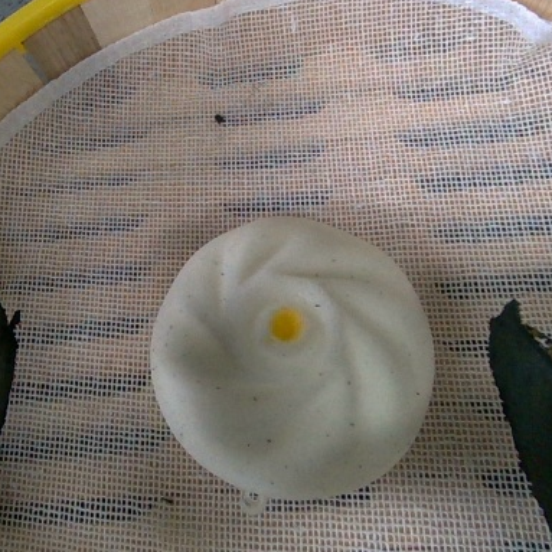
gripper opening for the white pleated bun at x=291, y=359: 5.5 cm
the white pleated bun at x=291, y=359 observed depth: 10.2 cm
